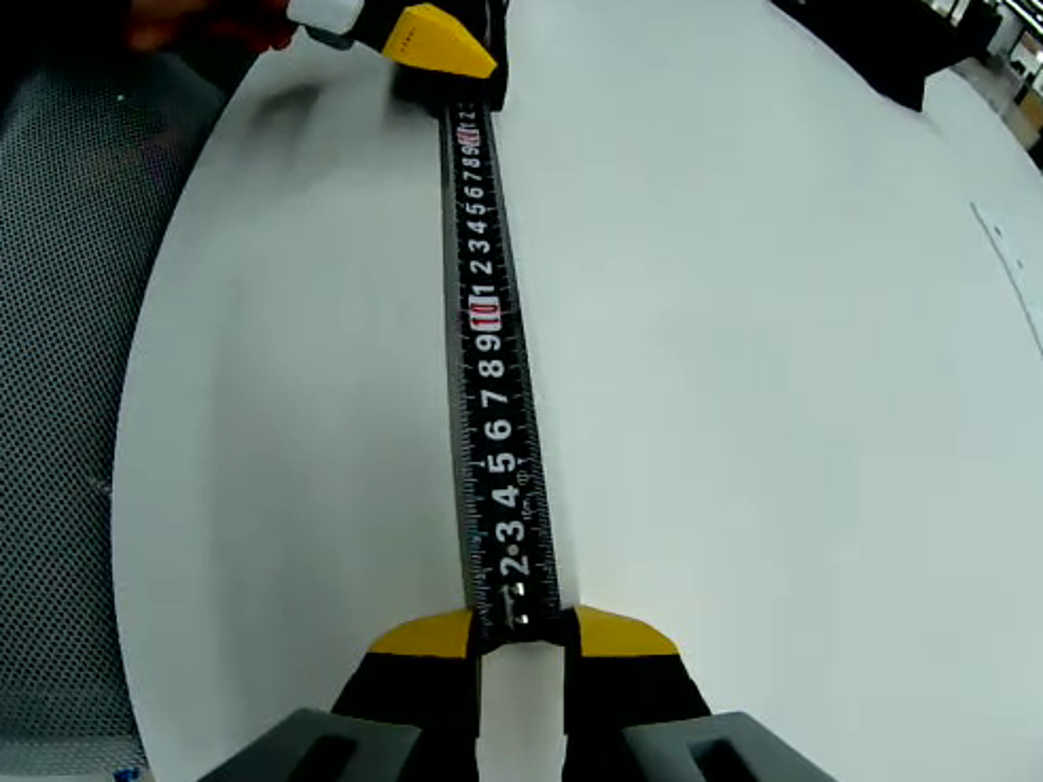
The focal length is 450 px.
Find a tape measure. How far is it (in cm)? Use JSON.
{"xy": [499, 458], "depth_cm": 12.0}
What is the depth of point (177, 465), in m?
0.138
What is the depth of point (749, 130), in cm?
20.4
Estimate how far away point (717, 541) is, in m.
0.131
